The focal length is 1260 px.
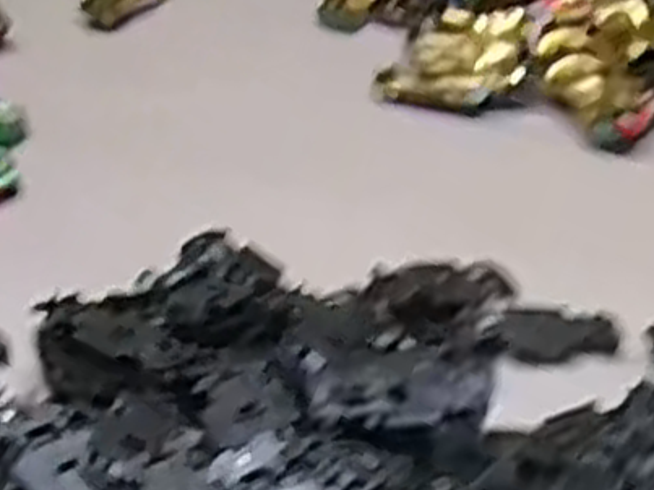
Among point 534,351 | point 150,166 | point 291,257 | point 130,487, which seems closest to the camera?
point 130,487

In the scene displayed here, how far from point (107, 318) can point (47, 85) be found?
0.759ft

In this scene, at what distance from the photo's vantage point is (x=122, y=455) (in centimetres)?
42.8

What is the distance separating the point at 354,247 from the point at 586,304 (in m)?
0.106

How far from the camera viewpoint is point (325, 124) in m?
0.652

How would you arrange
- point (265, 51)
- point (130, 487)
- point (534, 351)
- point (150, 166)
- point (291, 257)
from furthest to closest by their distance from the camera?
1. point (265, 51)
2. point (150, 166)
3. point (291, 257)
4. point (534, 351)
5. point (130, 487)

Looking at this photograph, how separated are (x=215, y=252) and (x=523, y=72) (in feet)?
0.679

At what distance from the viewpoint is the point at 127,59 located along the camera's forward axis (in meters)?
0.718

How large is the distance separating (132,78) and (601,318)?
1.014 feet

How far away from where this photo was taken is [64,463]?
42.5 cm

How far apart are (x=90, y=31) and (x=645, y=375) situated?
40.0 centimetres

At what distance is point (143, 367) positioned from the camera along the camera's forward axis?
0.475 meters

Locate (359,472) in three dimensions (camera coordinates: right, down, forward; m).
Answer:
(0.010, 0.074, 0.404)

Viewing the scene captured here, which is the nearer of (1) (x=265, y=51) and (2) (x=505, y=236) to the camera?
(2) (x=505, y=236)

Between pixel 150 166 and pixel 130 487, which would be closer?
pixel 130 487

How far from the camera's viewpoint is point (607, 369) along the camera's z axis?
0.497 metres

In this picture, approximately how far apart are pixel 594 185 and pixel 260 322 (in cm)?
19.1

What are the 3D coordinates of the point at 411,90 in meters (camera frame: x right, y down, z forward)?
(0.044, -0.081, 0.671)

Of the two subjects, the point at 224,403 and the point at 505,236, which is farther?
the point at 505,236

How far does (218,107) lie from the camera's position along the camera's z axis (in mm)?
673

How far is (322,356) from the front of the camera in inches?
18.73

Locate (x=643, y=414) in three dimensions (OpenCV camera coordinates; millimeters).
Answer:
(118, 63, 470)

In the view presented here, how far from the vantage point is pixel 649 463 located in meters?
0.450
